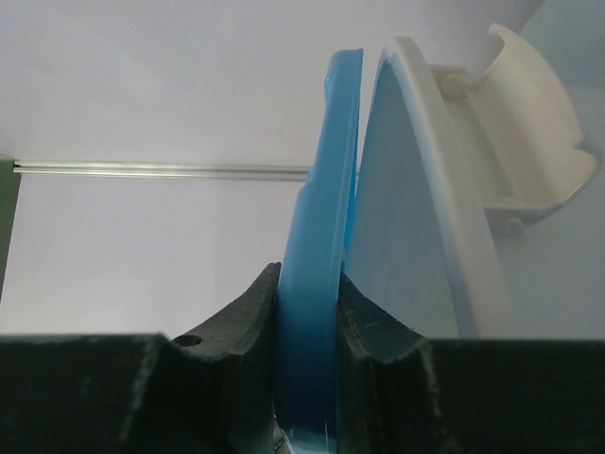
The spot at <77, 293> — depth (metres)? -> 0.856 m
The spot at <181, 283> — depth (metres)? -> 0.863 m
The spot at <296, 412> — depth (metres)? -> 0.096 m
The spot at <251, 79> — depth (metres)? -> 0.530 m
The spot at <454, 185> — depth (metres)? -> 0.121 m
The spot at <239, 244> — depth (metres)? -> 0.881 m
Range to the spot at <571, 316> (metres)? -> 0.294 m
